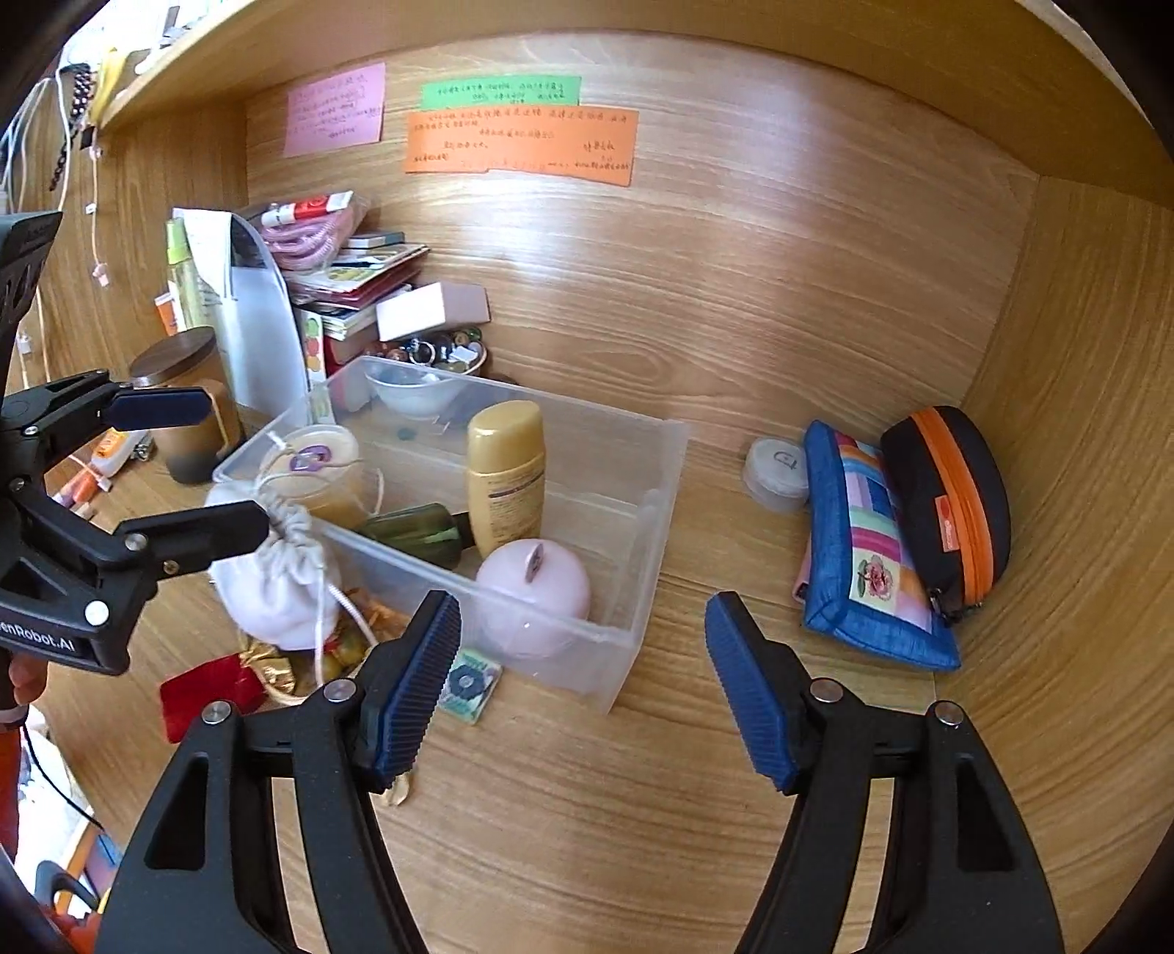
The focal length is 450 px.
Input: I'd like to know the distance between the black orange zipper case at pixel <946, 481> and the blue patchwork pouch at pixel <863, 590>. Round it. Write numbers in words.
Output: Nine centimetres
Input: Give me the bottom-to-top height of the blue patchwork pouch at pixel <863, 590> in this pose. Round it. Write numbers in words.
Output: Seven centimetres
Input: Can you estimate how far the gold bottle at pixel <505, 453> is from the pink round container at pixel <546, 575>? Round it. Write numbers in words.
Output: Six centimetres
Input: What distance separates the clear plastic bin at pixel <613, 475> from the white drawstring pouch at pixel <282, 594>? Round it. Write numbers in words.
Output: Twenty-two centimetres
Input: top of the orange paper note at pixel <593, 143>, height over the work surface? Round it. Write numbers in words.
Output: Twenty-six centimetres
